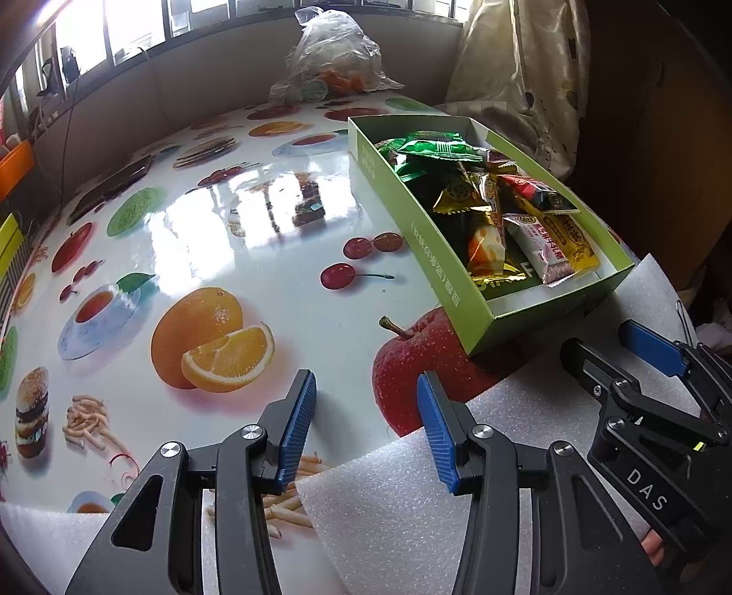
* **camera range to point 414,161:** 0.180 meters
* **point 285,308 / point 521,440 distance:** 0.140 meters
* **point 533,208 ↔ point 333,414 distance:** 0.190 meters
